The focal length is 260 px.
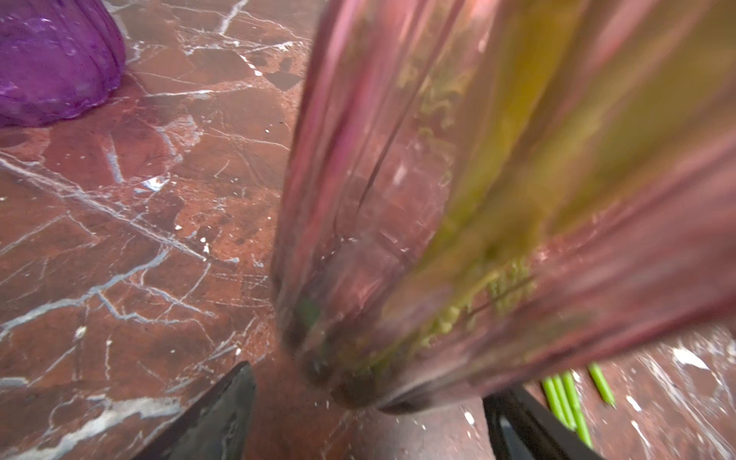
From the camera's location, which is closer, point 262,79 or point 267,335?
point 267,335

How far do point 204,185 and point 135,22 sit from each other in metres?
0.167

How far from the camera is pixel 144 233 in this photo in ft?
0.466

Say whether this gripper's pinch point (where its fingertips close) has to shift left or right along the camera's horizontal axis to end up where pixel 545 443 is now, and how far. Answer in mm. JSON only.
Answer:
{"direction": "right", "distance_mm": 43}

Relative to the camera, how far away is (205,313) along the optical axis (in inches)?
5.19

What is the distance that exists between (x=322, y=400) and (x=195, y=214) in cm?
12.1

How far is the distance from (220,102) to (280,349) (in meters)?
0.174

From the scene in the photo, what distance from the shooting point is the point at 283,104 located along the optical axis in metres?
0.209

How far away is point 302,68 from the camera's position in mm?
235

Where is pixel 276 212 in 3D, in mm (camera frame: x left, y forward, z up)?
(58, 166, 10)

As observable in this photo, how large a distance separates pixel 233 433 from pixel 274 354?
0.048 metres

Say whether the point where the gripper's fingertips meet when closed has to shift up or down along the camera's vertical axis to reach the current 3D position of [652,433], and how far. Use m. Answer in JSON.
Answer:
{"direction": "down", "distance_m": 0.066}

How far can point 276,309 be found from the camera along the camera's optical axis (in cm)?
13.9

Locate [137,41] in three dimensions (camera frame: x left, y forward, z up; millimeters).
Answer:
(180, 203, 138)

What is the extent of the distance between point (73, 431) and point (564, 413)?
0.236 m

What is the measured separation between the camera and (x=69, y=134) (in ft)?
0.514

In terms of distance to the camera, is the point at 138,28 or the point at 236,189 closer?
the point at 236,189

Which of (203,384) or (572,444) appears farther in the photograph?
(203,384)

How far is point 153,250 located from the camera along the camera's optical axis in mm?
139

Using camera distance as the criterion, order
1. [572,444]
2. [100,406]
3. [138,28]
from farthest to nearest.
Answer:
[138,28] → [100,406] → [572,444]

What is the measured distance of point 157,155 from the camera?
0.164 m

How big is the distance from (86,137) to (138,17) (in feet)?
0.418

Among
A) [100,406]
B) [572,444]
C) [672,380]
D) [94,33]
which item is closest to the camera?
[572,444]

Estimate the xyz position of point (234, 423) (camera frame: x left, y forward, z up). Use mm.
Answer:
(42, 83, -58)

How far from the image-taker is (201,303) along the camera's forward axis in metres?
0.133

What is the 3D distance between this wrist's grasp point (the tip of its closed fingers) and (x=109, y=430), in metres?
0.109

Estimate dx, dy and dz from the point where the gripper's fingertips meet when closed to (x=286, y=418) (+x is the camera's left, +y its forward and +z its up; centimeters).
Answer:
(3.7, 2.6, -3.2)
